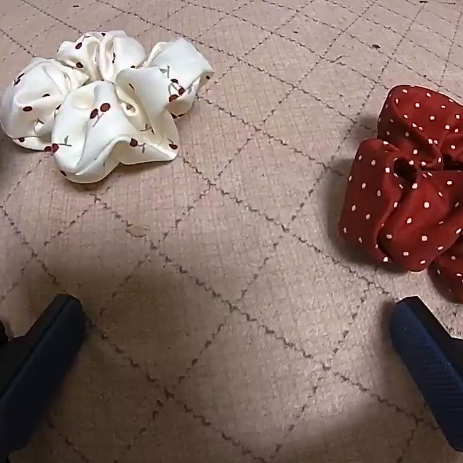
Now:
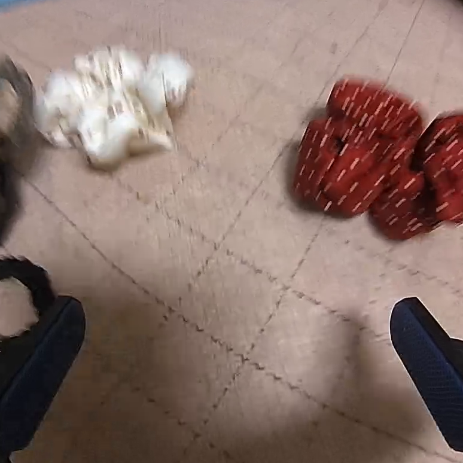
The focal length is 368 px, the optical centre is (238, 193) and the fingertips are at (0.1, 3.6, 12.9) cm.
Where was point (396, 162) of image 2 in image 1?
out of view
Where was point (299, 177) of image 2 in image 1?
[349, 216]
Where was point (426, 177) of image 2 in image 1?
out of view
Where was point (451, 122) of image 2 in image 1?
out of view
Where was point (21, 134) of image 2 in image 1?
out of view
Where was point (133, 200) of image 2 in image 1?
[122, 231]
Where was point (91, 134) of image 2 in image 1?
[69, 142]
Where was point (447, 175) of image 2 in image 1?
out of view
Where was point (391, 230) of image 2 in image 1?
[461, 288]
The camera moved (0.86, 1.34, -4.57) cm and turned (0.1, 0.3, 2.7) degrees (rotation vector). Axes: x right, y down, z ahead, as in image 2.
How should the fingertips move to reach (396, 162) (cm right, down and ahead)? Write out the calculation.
Same point in image 1: out of view, so can't triangulate
Depth by eye ~ 14.8 cm
Right of the camera ~ 6.8 cm
Down from the camera ~ -1.3 cm
From the fingertips = (right, down, depth) - fingertips = (6.8, -1.3, 14.8) - (0.1, 3.6, 12.9) = (6.7, -4.9, 1.9) cm
Between the fingers? no
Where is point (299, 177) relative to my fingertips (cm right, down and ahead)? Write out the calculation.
Same point in image 1: (349, 216)
Lens distortion: small
With the camera's turn undone = (349, 216) rotated by (-0.1, -0.3, -2.7) degrees = (348, 211)
Disparity in x = 348 - 299 = 49 px
Pixels from centre = 348 - 238 = 110 px
Depth = (focal length * move right - pixels from centre * move ahead) / disparity = (368 * 0.86 - 110 * (-4.57)) / 49 = (316.48 - (-502.7)) / 49 = 819.18 / 49 = 16.7 cm
Right of the camera = (x - centre x) * depth / focal length = (299 - 238) * 16.7 / 368 = 2.8 cm
Down from the camera = (y - centre y) * depth / focal length = (177 - 193) * 16.7 / 368 = -0.7 cm
From the fingertips = (right, down, depth) - fingertips = (2.8, -0.7, 16.7) - (0.1, 3.6, 12.9) = (2.7, -4.3, 3.8) cm
Between the fingers? no
